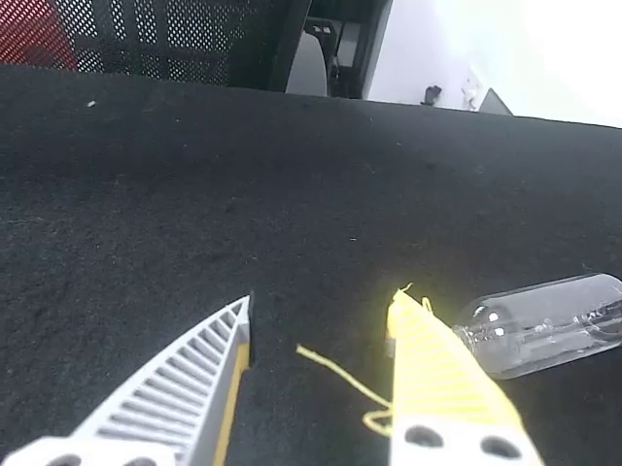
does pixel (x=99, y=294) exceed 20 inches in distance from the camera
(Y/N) N
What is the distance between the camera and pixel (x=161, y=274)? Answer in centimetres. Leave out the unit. 25.8
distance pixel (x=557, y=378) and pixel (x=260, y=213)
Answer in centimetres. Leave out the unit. 20.2
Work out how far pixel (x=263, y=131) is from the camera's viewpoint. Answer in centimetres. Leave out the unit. 38.3
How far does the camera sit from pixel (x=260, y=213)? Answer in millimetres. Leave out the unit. 307
